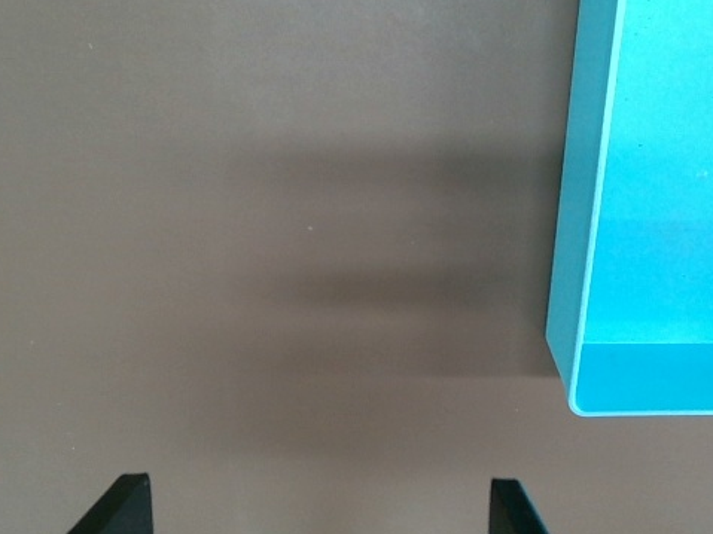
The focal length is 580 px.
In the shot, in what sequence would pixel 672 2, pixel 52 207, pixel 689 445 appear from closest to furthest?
pixel 672 2, pixel 52 207, pixel 689 445

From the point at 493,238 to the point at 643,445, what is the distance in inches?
10.20

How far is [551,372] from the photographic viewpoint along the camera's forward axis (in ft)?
1.703

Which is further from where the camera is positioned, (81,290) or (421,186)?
(81,290)

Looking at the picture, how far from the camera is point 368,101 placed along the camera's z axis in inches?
17.79

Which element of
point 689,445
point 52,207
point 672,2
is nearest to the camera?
point 672,2

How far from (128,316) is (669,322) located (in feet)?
1.570

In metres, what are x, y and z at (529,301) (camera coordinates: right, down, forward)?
(0.150, 0.030, 0.499)

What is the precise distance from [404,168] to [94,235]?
0.878 feet

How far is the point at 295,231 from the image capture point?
48.5 cm

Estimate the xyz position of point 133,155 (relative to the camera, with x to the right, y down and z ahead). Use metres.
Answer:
(-0.181, -0.090, 0.470)

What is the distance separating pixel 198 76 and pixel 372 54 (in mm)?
135

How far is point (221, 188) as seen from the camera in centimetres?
47.6

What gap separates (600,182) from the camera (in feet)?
1.209

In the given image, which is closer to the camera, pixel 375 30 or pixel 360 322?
pixel 375 30

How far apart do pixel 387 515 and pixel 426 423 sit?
0.115 metres

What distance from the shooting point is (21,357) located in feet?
1.739

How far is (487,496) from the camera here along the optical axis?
563mm

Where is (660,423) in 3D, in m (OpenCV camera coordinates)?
(0.287, 0.148, 0.533)

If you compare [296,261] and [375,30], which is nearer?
[375,30]

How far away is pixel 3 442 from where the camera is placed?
55.9 cm

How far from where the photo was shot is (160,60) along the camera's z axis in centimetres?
44.7

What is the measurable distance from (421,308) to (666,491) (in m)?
0.316
